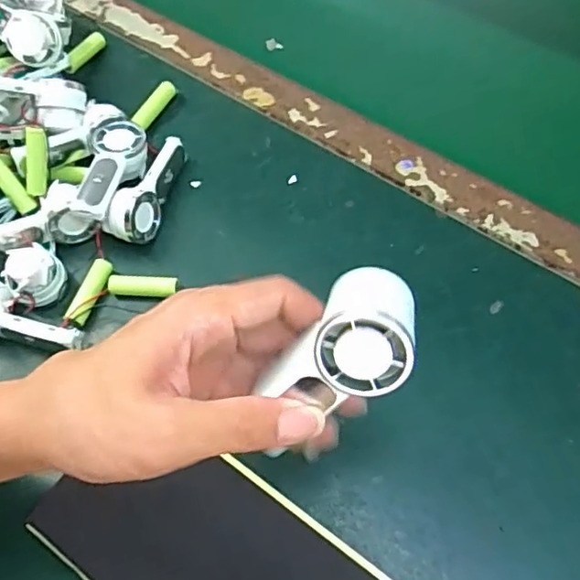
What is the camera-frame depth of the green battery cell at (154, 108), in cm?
50.7
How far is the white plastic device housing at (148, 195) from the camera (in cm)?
45.4
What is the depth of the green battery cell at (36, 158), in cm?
44.6
